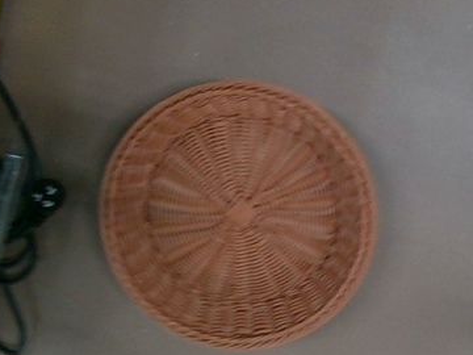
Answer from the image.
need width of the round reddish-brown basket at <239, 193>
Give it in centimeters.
29.0
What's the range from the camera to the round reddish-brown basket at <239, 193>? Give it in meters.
0.561
